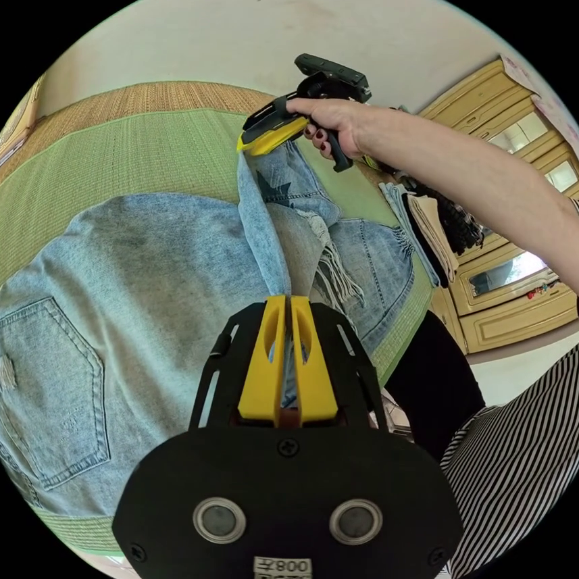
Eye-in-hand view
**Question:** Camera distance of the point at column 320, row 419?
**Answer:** 58 mm.

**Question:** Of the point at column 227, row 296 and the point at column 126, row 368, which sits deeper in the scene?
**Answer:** The point at column 227, row 296.

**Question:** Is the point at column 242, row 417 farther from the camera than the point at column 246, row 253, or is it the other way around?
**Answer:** The point at column 246, row 253.

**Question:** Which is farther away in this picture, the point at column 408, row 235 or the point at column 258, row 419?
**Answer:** The point at column 408, row 235.

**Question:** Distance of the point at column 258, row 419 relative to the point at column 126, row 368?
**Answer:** 148 mm.

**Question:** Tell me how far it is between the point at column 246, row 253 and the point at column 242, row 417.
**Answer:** 199 mm.

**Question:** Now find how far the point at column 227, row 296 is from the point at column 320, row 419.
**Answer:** 171 mm.

